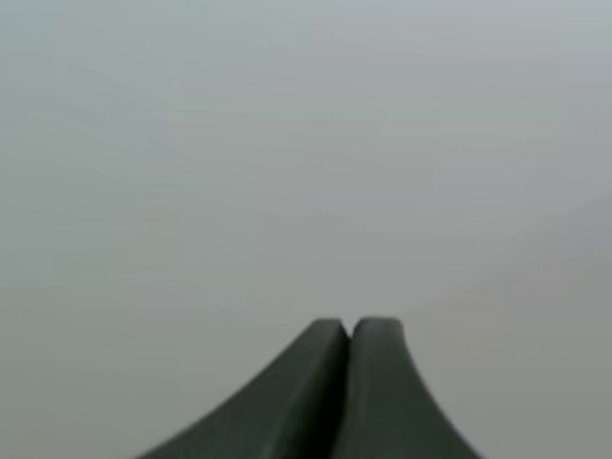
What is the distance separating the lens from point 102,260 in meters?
0.499

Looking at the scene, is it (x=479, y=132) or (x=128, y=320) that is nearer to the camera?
(x=479, y=132)

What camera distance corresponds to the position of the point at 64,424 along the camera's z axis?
1.666ft

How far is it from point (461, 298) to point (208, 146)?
0.590 feet

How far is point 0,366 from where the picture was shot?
0.511 m

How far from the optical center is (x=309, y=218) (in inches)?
18.90

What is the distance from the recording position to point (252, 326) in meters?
0.489

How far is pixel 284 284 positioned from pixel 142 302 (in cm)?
8.6

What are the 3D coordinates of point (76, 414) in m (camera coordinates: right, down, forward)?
(-0.134, 0.109, 0.506)

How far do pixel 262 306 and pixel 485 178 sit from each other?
0.512ft

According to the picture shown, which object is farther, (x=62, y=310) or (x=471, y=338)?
(x=62, y=310)

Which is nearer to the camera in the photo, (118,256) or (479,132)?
(479,132)

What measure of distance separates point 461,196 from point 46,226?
9.93 inches

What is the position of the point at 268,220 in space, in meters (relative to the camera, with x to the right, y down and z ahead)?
(-0.022, -0.006, 0.484)

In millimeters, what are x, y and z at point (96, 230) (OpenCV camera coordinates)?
(-124, -1, 498)

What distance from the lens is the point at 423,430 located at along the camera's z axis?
0.269ft

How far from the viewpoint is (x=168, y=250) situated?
0.493 metres

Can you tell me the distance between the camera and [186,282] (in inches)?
19.40

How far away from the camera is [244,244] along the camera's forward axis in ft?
1.596

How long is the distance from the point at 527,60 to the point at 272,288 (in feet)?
0.687

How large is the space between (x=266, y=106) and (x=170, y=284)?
0.400ft
